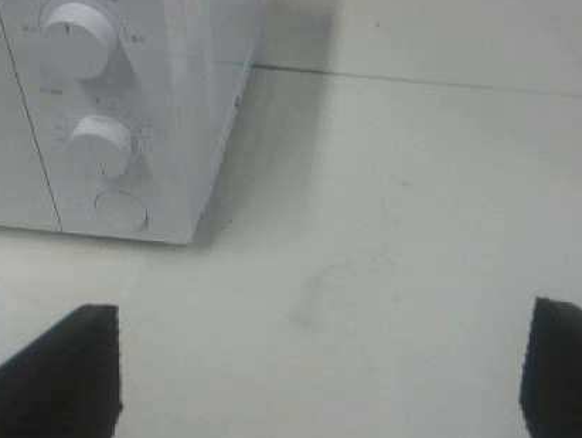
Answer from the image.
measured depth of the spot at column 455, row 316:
48.6 centimeters
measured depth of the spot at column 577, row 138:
61.9 centimeters
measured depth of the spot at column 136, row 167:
45.3 centimeters
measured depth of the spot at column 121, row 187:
46.8 centimeters
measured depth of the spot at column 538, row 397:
11.6 centimeters
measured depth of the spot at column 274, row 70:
68.3 centimeters
